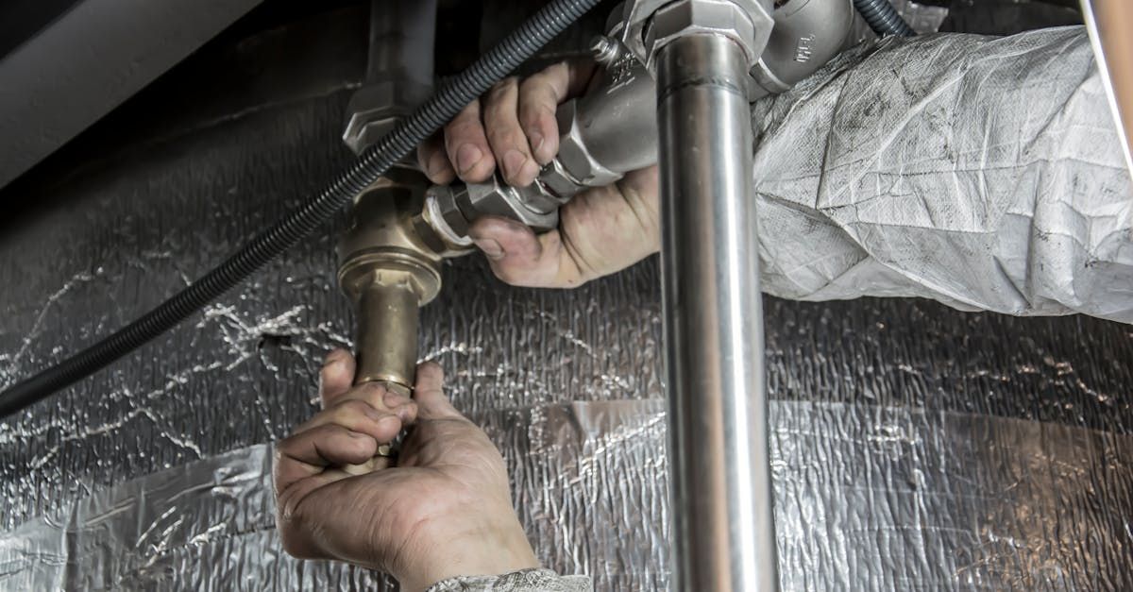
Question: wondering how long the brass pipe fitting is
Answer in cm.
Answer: roughly 13.5 cm

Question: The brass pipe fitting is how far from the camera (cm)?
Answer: roughly 103.5 cm

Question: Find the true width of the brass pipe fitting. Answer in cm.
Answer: roughly 6.2 cm

